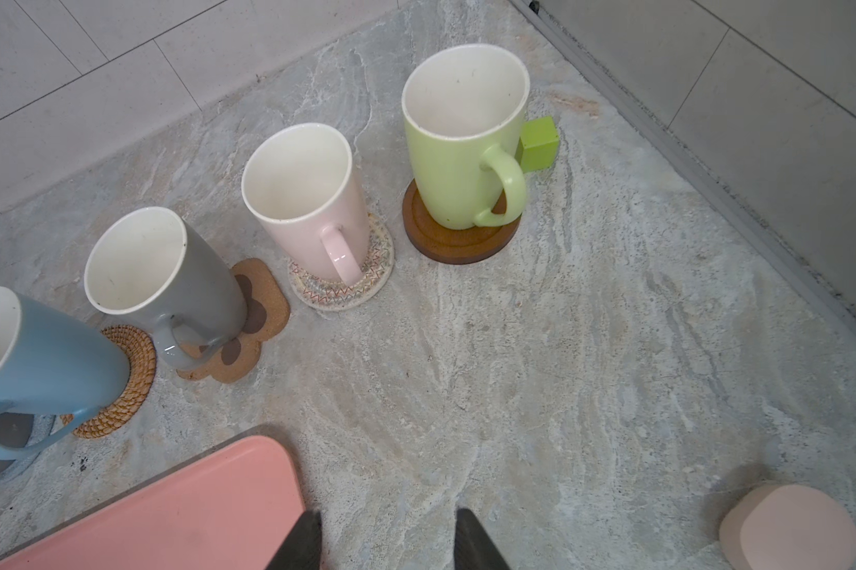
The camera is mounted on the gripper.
Seen from the wrist camera, the blue mug at (10, 356) is offset from the fingertips by 25.8 centimeters left.
The lateral move that lines the hand up with the pink mug at (302, 191) is 6.8 centimeters left.
In the gripper frame, the vertical correction needed to align with the green mug at (464, 99) is 11.6 centimeters up.
Looking through the wrist camera, the vertical separation between the gripper's forward line and the green cube is 9.4 centimeters up.
Aligning the fingers with the pink mug at (302, 191), as seen in the wrist camera, takes a vertical move of 5.4 centimeters up.
